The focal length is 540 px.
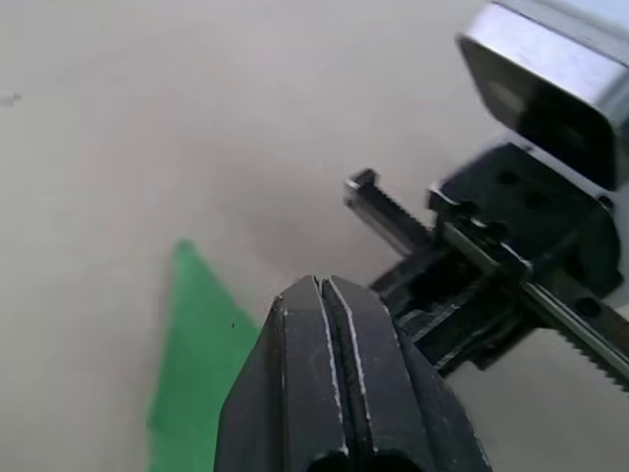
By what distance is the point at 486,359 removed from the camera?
0.17 meters

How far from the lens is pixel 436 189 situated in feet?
0.49

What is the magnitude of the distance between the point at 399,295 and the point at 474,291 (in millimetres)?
21

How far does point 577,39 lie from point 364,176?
98 millimetres

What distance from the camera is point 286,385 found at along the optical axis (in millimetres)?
64

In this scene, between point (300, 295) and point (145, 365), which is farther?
point (145, 365)

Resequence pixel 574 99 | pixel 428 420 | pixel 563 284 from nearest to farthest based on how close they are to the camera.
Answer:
1. pixel 428 420
2. pixel 574 99
3. pixel 563 284

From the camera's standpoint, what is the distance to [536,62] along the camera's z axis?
10.7 centimetres

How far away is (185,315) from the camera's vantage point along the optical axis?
0.18 m

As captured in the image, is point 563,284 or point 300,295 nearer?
point 300,295

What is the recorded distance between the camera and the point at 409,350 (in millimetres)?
73

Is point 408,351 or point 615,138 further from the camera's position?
point 615,138

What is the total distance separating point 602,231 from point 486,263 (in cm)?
3.1

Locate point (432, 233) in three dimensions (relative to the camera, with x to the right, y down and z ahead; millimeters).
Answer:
(34, -1, 159)

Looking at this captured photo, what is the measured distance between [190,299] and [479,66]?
115mm

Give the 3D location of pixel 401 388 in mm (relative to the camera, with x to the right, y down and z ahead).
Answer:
(10, 19, 66)

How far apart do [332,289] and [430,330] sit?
7.2 centimetres

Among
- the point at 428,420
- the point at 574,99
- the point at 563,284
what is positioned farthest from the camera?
the point at 563,284

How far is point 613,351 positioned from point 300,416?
0.11 m

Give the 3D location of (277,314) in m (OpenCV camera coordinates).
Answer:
(-0.005, 0.011, 0.077)

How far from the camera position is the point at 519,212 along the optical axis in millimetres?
144

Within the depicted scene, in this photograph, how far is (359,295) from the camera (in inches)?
3.20

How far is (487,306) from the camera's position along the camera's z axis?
153 mm
